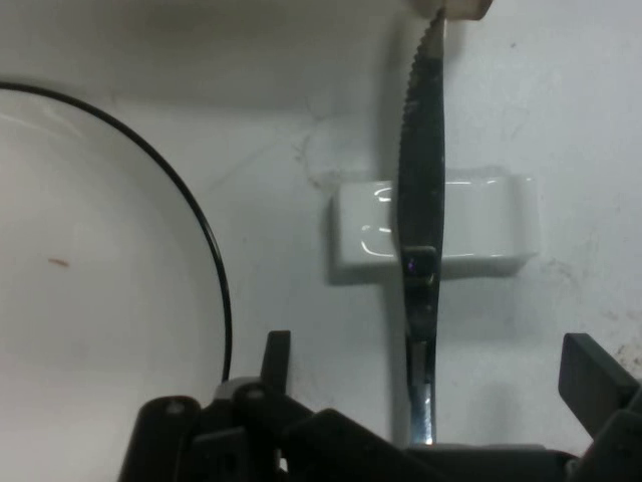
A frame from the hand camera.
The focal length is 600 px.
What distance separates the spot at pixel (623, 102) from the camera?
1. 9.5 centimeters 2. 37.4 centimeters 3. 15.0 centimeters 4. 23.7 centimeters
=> 4
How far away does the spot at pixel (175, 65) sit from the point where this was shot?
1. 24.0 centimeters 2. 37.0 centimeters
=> 1
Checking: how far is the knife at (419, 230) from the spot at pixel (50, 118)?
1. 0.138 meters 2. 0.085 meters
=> 1
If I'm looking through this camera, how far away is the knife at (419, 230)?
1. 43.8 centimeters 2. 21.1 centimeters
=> 2
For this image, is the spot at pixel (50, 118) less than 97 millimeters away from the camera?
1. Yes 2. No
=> 2
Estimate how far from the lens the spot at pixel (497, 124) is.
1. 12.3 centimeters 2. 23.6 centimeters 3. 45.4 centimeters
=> 2
